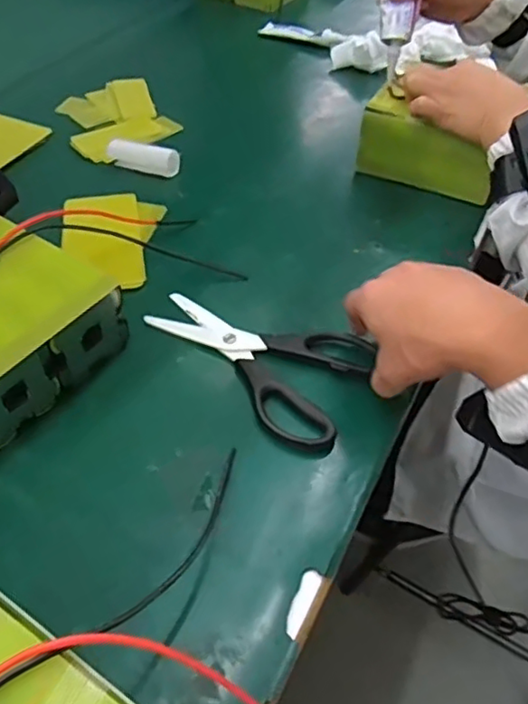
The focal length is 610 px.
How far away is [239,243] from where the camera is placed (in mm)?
580

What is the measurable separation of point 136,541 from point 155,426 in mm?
92

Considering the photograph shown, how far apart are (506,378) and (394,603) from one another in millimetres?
837

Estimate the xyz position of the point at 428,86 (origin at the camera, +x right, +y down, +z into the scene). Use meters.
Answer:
(0.153, -0.248, 0.572)

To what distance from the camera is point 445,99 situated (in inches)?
22.31

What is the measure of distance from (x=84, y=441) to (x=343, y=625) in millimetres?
770

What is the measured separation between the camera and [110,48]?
0.93m

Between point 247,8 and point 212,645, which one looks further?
point 247,8

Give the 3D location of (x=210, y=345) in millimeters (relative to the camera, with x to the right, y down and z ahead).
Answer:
(-43, -5, 480)

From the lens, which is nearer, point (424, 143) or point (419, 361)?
point (419, 361)

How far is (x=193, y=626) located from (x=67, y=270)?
252mm

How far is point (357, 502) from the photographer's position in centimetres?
39.5

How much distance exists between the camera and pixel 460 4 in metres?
0.62

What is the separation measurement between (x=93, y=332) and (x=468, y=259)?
34.3 cm

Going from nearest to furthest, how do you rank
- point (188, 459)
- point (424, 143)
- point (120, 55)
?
point (188, 459) < point (424, 143) < point (120, 55)

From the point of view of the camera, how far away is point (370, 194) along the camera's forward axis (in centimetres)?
63.6

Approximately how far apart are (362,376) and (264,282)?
13.8cm

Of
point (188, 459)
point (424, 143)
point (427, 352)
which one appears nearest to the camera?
point (427, 352)

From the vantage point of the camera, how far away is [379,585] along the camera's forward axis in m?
1.07

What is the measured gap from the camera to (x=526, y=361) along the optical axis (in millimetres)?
336

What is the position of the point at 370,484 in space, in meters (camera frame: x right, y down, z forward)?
(0.071, 0.089, 0.405)

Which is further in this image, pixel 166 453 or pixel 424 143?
pixel 424 143

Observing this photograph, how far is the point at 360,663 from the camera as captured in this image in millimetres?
998
